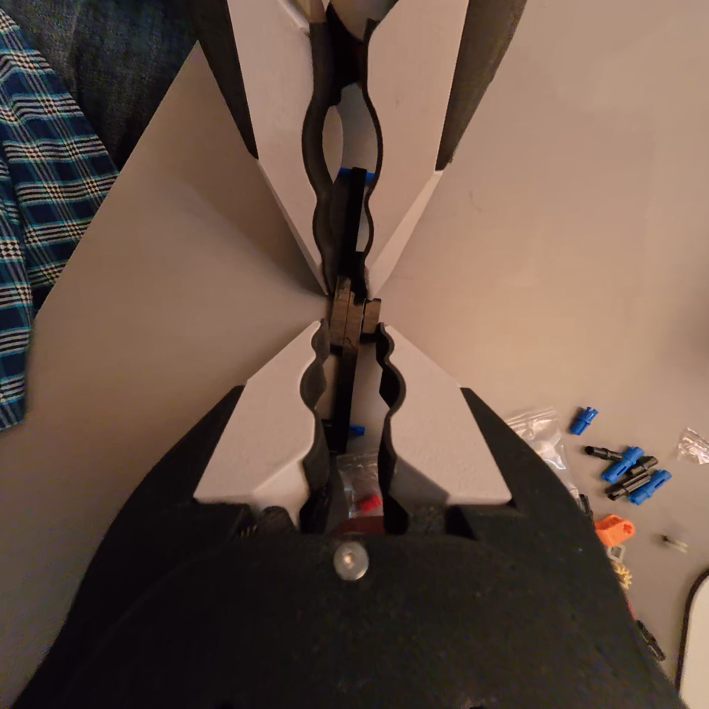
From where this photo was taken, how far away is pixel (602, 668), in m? 0.04 metres.
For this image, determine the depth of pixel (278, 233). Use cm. About 16 centimetres from the camera.
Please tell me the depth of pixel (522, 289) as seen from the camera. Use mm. About 166 millimetres.
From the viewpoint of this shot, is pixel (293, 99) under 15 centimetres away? yes
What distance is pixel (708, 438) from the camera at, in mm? Roughly 159 millimetres.
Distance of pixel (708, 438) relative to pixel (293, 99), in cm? I get 25 centimetres.
